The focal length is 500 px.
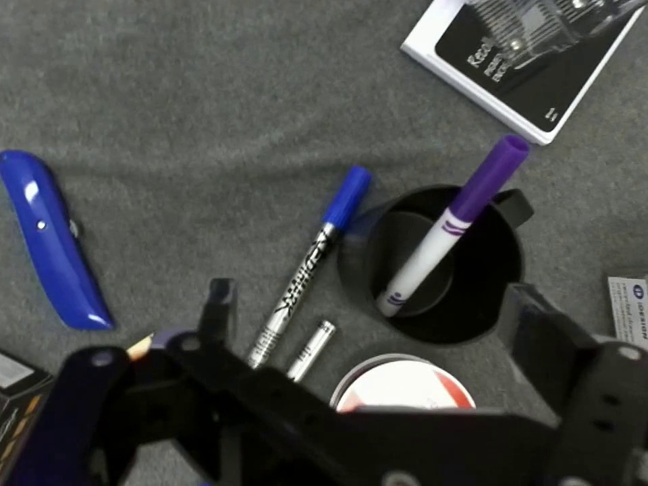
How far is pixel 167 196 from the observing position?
1.117 feet

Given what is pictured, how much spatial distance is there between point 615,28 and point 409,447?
388 mm

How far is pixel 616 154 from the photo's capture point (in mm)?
382

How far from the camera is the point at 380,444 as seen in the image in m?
0.078

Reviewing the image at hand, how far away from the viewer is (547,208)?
37.4 centimetres

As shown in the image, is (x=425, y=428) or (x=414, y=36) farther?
(x=414, y=36)

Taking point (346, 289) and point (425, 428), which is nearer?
point (425, 428)

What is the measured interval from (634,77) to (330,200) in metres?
0.242

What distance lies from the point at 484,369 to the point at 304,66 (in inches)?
9.95

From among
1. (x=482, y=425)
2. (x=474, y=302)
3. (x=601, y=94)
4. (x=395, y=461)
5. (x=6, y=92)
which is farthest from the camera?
(x=601, y=94)

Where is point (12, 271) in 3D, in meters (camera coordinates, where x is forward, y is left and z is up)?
(0.328, 0.217, -0.020)

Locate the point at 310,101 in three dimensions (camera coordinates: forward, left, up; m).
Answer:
(0.355, 0.010, 0.101)

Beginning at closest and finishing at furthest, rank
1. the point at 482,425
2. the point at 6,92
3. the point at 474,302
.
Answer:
the point at 482,425, the point at 474,302, the point at 6,92

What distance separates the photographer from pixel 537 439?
0.091 meters

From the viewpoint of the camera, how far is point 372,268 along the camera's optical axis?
1.116ft

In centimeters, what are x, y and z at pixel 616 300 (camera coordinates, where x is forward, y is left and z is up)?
(37.2, -20.7, -4.1)

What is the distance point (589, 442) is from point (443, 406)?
0.273 metres

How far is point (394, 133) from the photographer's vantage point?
36.2 cm

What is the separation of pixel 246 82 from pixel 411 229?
15.5cm

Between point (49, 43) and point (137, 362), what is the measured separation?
0.318 metres

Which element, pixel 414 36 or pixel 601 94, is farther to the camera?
pixel 601 94

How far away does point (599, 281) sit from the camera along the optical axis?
37.8 cm

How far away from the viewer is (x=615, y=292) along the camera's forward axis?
0.371 meters
